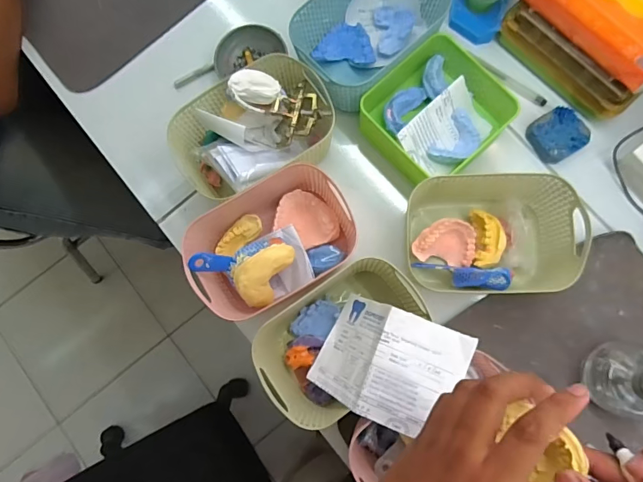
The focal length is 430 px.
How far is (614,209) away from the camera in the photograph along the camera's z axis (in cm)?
51.2

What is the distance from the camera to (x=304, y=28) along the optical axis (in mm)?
488

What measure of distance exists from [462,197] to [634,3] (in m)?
0.24

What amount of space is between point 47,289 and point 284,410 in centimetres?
143.4

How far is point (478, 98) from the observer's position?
0.51 meters

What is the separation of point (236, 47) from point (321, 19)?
111 mm

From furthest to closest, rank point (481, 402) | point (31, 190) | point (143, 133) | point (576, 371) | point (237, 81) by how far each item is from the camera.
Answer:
point (31, 190) > point (143, 133) > point (576, 371) > point (237, 81) > point (481, 402)

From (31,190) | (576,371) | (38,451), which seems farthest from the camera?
(38,451)

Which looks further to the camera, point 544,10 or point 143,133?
point 143,133

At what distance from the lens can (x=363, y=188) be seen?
0.52m

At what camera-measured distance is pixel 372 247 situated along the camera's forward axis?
513 millimetres

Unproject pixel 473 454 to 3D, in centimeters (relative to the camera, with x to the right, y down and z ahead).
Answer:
(9.2, 12.8, 26.0)

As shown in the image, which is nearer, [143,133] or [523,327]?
[523,327]

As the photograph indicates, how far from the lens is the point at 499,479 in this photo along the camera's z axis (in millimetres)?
250

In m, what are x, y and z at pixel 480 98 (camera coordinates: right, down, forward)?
(0.186, -0.166, 0.505)

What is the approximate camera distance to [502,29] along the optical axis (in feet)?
1.70

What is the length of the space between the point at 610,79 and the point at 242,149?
40.6 centimetres

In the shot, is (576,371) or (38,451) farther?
(38,451)

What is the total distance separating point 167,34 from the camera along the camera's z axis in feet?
1.81

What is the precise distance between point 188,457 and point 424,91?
75.6 cm

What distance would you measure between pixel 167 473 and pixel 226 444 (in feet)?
0.37

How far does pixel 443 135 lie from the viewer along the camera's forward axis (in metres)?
0.50

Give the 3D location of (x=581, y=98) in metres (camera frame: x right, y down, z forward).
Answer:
(0.302, -0.166, 0.505)
